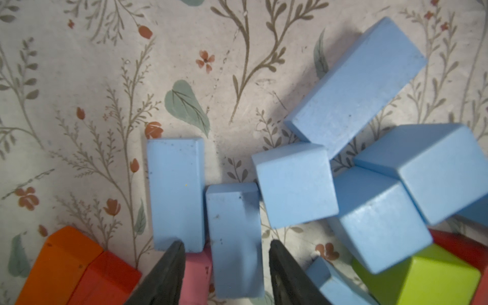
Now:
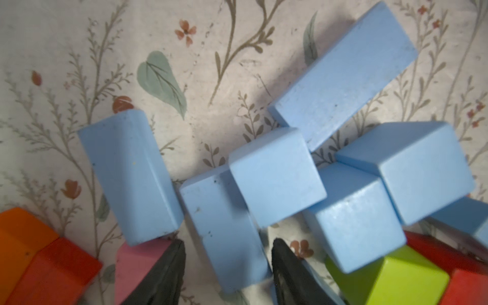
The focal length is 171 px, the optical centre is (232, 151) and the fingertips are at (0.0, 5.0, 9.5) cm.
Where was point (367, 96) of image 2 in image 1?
[380, 105]
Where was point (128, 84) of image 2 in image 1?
[158, 111]
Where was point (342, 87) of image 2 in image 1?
[355, 98]
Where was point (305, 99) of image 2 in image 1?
[320, 112]
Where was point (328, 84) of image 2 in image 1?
[342, 96]
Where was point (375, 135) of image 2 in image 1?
[391, 139]
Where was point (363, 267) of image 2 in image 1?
[391, 267]
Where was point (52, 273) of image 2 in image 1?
[101, 283]
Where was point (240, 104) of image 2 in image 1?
[259, 120]
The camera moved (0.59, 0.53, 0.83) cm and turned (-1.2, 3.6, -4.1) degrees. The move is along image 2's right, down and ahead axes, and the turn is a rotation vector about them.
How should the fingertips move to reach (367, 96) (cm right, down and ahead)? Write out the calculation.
In image 1: (380, 105)
Lens distortion: small
Corrected for the turn = (380, 105) rotated by (1.2, -3.6, 4.1) degrees = (366, 113)
Parallax in y = 113 - 96 = 17 px
Pixels from centre = 113 - 151 = -38 px
Depth = (focal length · move down - pixels from centre · move ahead) / parallax = (171 · 0.53 - (-38) · 0.83) / 17 = (90.63 - (-31.54)) / 17 = 122.17 / 17 = 7.2 cm
Right of the camera ≈ 5.7 cm
Down from the camera ≈ -2.1 cm
From the fingertips = (right, down, depth) - fingertips = (5.7, -2.1, 7.2) - (0.0, 5.0, 9.5) = (5.7, -7.1, -2.3) cm
Between the fingers? no
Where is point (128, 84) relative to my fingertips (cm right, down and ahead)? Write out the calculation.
In image 1: (158, 111)
Lens distortion: small
Corrected for the turn = (158, 111) rotated by (1.2, -3.6, 4.1) degrees = (148, 100)
Parallax in x = 148 - 128 = 20 px
Pixels from centre = 148 - 232 = -84 px
Depth = (focal length · move right - pixels from centre · move ahead) / parallax = (171 · 0.59 - (-84) · 0.83) / 20 = (100.89 - (-69.72)) / 20 = 170.61 / 20 = 8.5 cm
Right of the camera ≈ -5.1 cm
Down from the camera ≈ -3.1 cm
From the fingertips = (right, down, depth) - fingertips = (-5.1, -3.1, 8.5) - (0.0, 5.0, 9.5) = (-5.1, -8.1, -1.0) cm
Between the fingers? no
